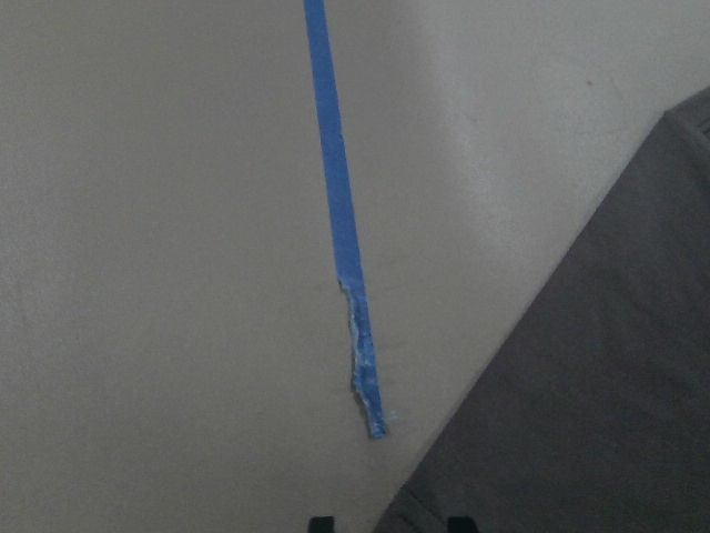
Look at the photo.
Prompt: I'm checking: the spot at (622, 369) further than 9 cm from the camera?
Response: Yes.

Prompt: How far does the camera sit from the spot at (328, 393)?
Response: 18.2 cm.

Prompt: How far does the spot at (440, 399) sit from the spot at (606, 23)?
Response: 20.4 cm.

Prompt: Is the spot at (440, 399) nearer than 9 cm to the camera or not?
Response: No.

